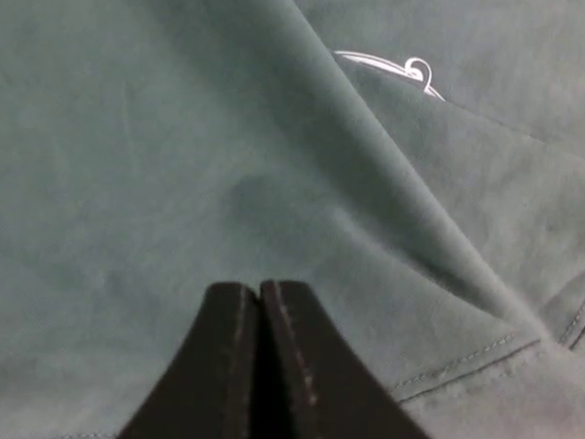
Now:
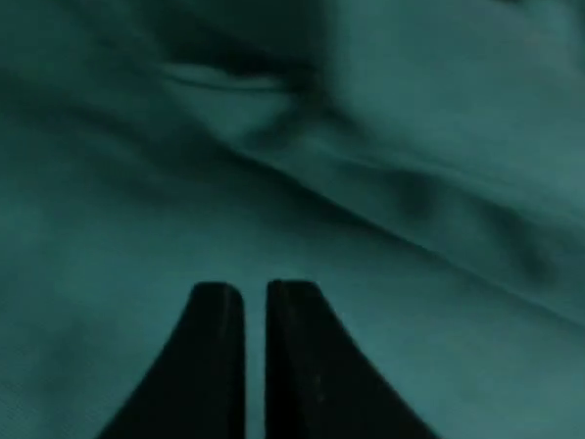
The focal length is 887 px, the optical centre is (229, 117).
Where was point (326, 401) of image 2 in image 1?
on the gripper
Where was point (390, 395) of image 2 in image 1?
on the gripper
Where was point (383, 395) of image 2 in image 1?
on the gripper
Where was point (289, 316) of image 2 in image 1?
on the gripper
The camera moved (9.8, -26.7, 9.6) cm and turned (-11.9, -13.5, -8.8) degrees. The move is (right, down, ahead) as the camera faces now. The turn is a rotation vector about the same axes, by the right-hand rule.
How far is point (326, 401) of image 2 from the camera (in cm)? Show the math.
Same point in image 1: it moves with the camera, so can't triangulate
Depth ≈ 8.4 cm
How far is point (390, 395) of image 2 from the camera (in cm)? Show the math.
Same point in image 1: it moves with the camera, so can't triangulate
Depth ≈ 8.6 cm
